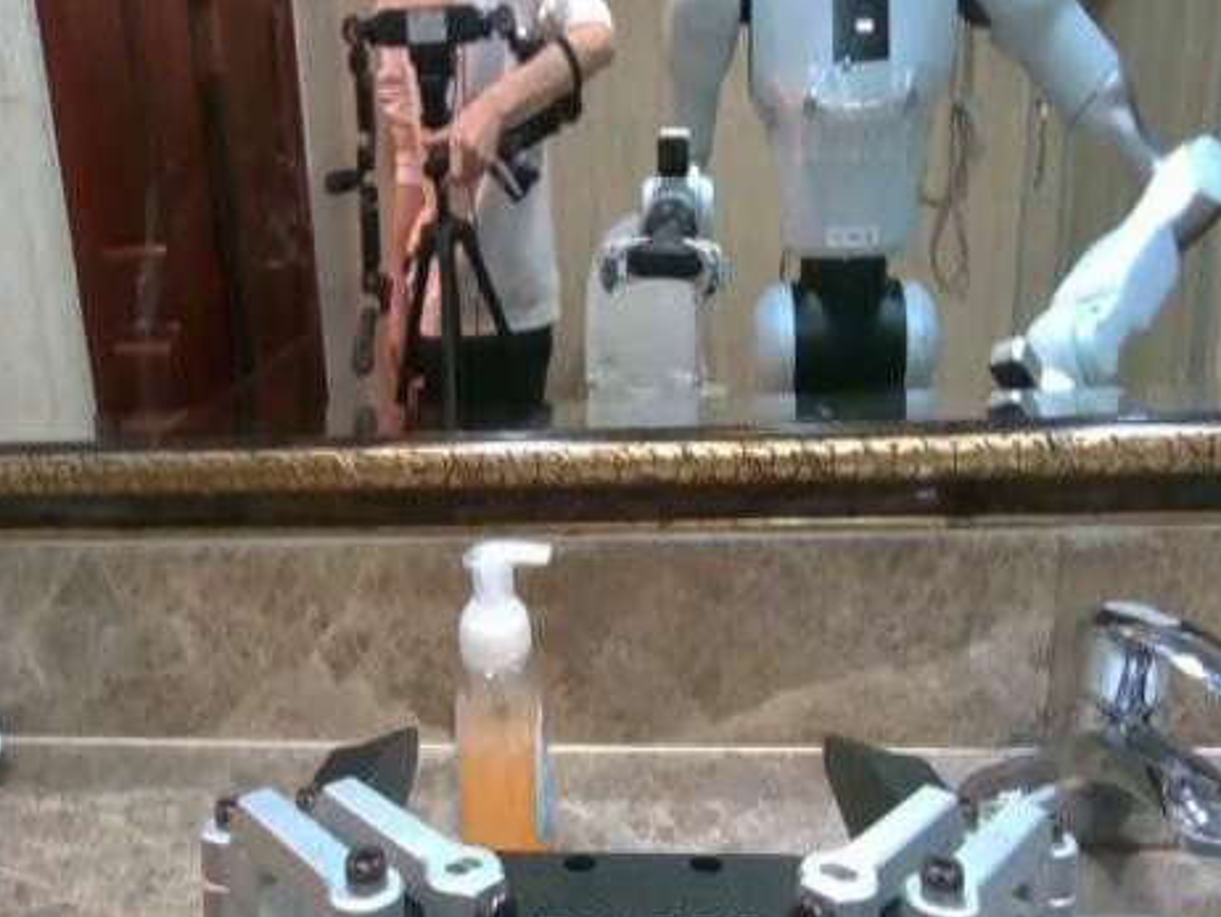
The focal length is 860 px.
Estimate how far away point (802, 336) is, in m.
1.206
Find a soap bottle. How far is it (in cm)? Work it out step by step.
Position in the image: (495, 714)
Endpoints: (458, 695), (540, 695)
Size in pixels = 540 − 458 = 82 px
Actual size ≈ 4.7 cm
Distance from the camera = focal length × actual size ÷ size in pixels = 860 × 4.7 ÷ 82 = 49.3 cm
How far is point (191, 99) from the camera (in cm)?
185.6
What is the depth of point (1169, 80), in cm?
223.6
